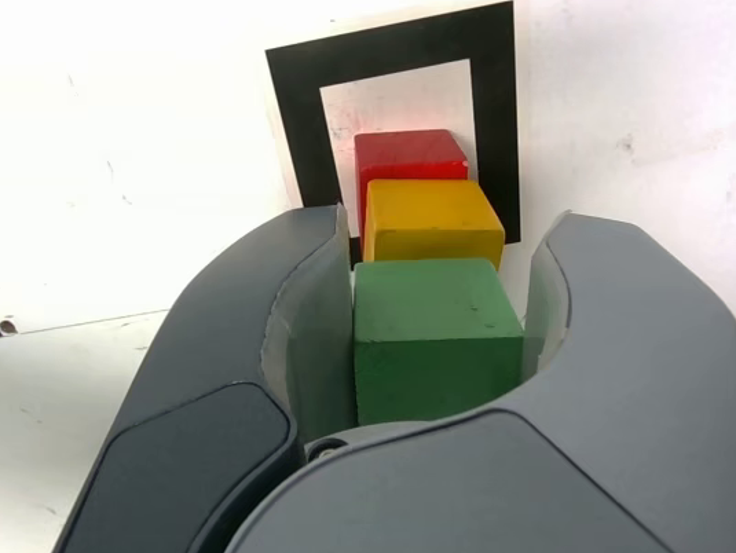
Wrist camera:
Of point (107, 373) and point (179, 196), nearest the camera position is point (179, 196).
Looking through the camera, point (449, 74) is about 0.216 m away.
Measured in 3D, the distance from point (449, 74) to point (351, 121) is 0.044 m.
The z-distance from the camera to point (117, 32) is 0.199 m.
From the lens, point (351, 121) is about 0.224 m away.
